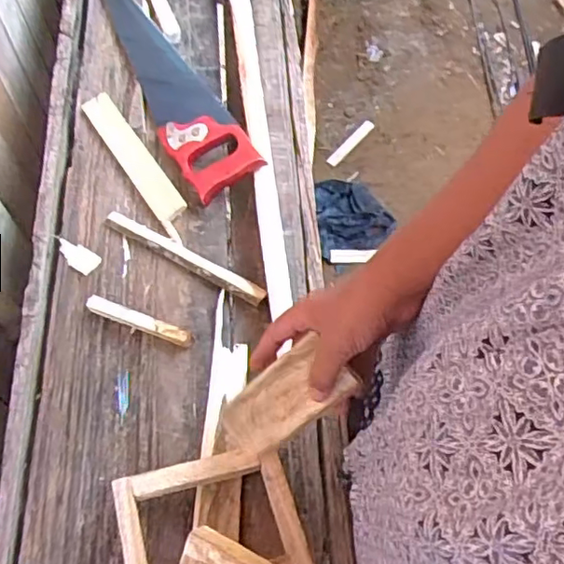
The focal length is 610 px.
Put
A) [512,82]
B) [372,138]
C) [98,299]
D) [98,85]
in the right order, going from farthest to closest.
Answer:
[512,82] → [372,138] → [98,85] → [98,299]

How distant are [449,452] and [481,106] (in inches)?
59.39

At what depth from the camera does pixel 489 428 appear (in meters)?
0.27

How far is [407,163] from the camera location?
1.47m

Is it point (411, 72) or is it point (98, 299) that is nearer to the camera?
point (98, 299)

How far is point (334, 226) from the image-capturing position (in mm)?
1392

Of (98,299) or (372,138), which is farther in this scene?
(372,138)

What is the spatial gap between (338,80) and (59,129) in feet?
3.33

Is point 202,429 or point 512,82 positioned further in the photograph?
point 512,82

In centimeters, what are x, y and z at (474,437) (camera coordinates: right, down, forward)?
(8.6, 6.9, 27.3)

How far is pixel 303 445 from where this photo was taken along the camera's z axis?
0.62 metres

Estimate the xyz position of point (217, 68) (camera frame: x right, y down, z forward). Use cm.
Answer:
(-9.3, -30.8, 88.0)

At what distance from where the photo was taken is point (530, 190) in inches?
11.08

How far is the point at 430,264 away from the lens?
439mm

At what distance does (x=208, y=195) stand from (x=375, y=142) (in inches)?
35.67

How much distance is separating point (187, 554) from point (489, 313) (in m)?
0.34

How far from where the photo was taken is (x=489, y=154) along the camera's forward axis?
40.4 cm

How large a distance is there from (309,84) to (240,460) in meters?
1.30

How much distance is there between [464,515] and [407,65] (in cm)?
156.0

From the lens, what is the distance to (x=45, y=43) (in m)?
1.13

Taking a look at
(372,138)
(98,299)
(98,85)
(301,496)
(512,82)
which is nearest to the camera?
(301,496)

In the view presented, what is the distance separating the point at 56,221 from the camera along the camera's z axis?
2.436 ft

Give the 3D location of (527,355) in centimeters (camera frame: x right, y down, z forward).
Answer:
(9.6, 2.9, 24.1)
